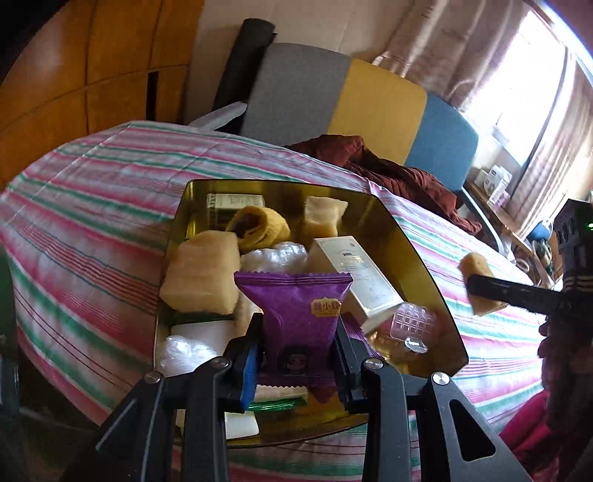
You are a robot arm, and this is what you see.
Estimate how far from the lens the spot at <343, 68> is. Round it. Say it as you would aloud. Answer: seventy-one centimetres
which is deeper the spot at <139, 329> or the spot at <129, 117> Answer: the spot at <129, 117>
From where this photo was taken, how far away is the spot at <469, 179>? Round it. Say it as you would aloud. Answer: one hundred fourteen centimetres
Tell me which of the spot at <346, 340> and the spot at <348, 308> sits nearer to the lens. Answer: the spot at <346, 340>
